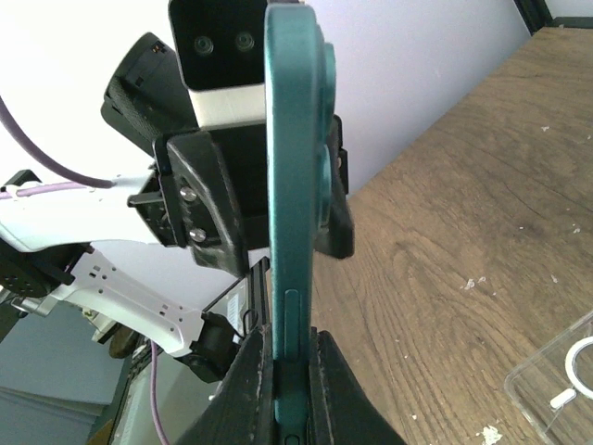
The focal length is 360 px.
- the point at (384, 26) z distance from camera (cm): 66.1
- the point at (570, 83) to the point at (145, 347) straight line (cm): 118.1
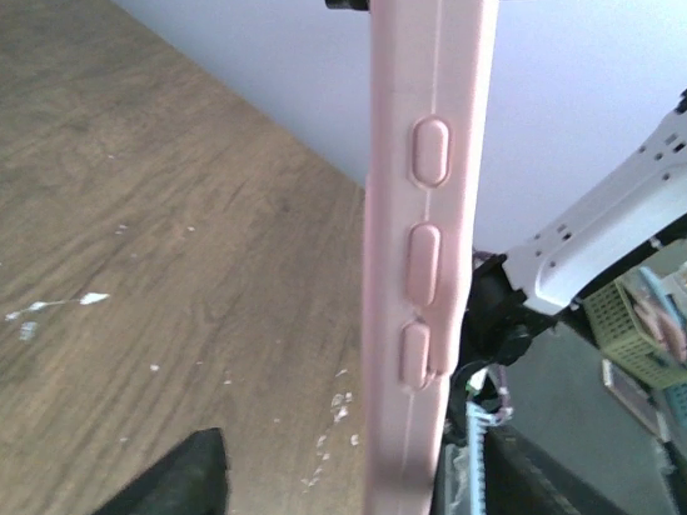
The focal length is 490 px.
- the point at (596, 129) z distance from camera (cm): 68.4
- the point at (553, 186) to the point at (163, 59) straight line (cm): 57.8
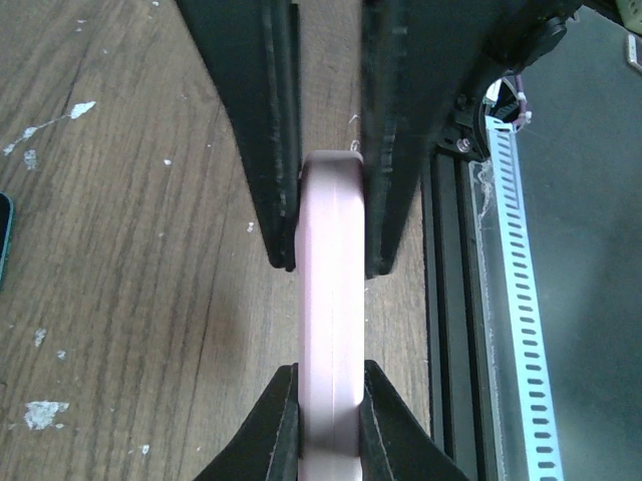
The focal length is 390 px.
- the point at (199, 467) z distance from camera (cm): 23.5
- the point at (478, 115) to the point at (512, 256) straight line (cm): 15.5
